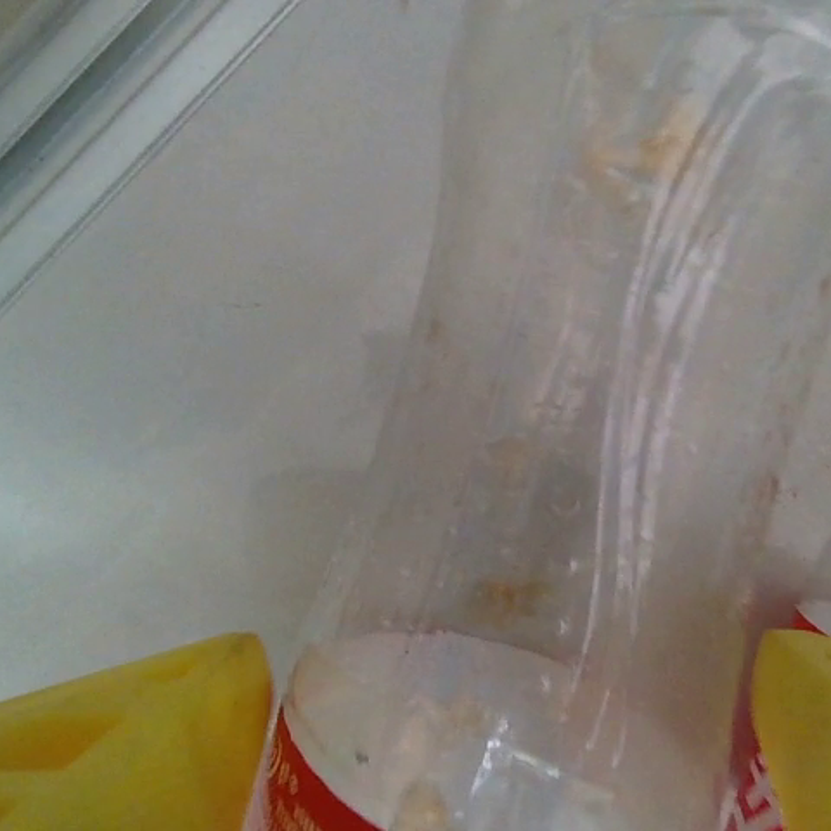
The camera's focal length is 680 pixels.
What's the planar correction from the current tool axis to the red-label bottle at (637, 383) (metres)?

0.022 m right and 0.026 m up

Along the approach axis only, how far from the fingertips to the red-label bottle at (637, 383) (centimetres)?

~4.0 cm

